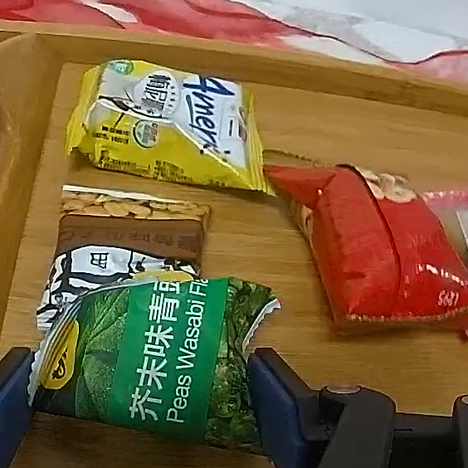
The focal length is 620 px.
[request] In standard image coordinates, is the x value of the red packet @ (365,254) less than half the image width?
[reply] No
[request] Suppose I mirror this picture across its vertical axis. Would the brown seed packet @ (129,229) then appear on the left or right?
[reply] Right
[request] If a vertical crop line were drawn between the red packet @ (365,254) and the brown seed packet @ (129,229), which side, right or left, should you keep to retain the red packet @ (365,254)?
[reply] Right
